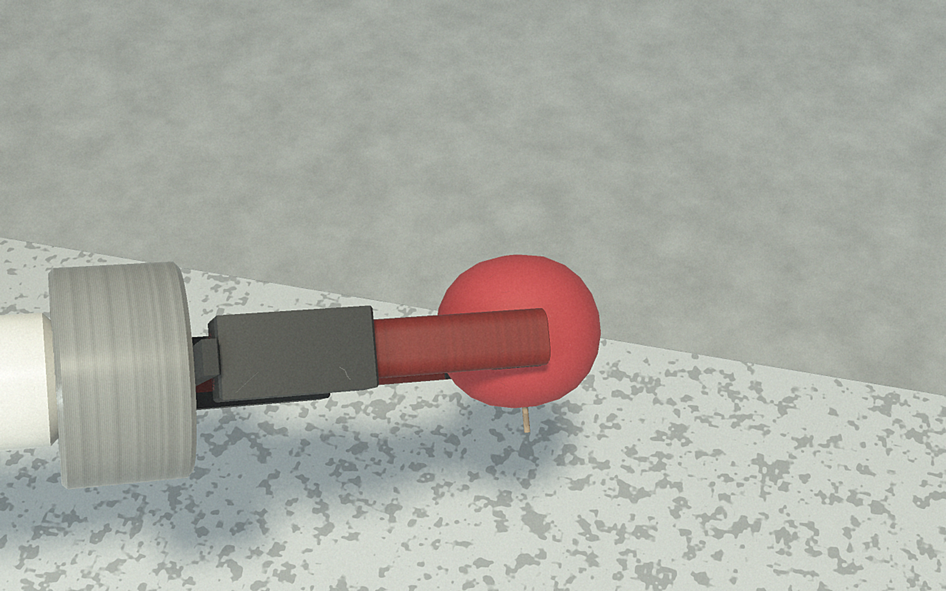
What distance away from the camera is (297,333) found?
1.641 ft

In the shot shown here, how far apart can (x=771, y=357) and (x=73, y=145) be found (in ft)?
3.210

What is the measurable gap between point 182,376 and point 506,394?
0.129 meters

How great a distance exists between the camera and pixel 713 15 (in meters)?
2.159

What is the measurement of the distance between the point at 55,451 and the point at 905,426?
0.502m

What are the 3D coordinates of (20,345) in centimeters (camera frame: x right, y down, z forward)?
(-15.9, 1.8, 50.8)

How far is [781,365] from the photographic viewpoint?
5.597 ft

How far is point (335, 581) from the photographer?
0.788m

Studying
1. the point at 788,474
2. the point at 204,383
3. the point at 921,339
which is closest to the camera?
the point at 204,383

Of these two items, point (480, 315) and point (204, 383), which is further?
point (204, 383)

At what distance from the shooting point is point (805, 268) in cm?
181.1

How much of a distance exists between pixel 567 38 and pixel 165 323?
1682 millimetres

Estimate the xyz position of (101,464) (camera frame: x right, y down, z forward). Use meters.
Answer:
(-0.131, 0.060, 0.509)

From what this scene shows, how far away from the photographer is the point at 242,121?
200.4cm

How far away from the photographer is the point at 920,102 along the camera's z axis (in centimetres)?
202.3

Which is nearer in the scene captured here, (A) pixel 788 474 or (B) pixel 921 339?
(A) pixel 788 474

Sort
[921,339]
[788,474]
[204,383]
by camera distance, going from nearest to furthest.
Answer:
1. [204,383]
2. [788,474]
3. [921,339]

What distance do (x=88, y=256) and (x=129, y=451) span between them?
47.2cm

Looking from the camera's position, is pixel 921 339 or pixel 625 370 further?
pixel 921 339

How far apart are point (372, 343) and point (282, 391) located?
0.036 m

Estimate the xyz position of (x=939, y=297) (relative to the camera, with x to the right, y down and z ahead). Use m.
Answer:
(0.575, 0.002, 1.777)

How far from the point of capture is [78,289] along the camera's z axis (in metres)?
0.510

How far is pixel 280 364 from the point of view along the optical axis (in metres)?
0.497
